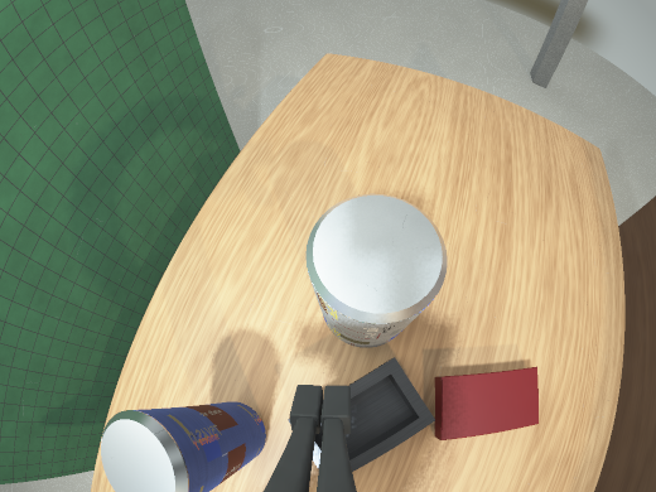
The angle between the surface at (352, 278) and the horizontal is 0 degrees.
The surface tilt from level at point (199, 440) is 90 degrees.
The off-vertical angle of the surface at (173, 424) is 0 degrees.
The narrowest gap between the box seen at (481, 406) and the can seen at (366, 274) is 4.8 cm.
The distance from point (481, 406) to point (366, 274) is 15.4 cm.
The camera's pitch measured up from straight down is 27 degrees.
